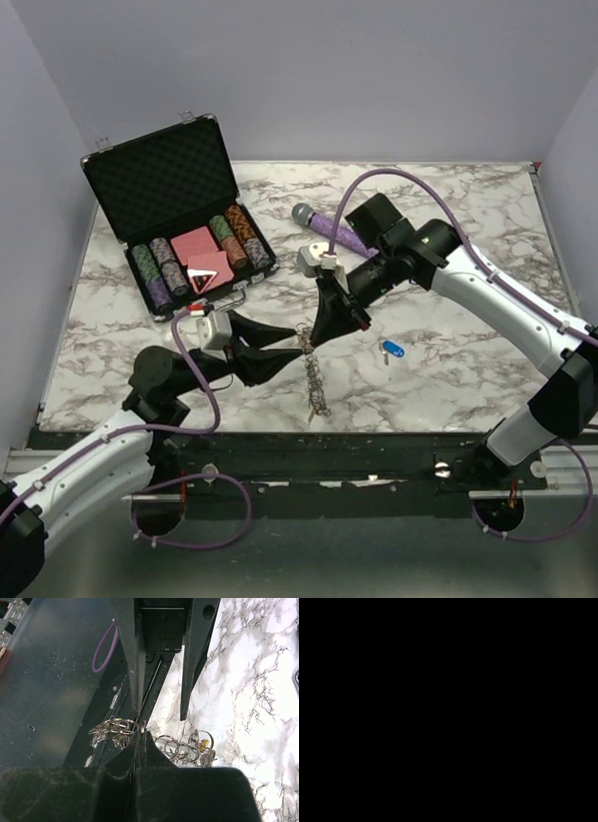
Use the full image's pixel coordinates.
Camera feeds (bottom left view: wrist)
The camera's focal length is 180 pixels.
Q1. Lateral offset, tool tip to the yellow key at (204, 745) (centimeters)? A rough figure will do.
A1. 11 right

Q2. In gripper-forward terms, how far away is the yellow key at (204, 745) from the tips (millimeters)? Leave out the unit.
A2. 97

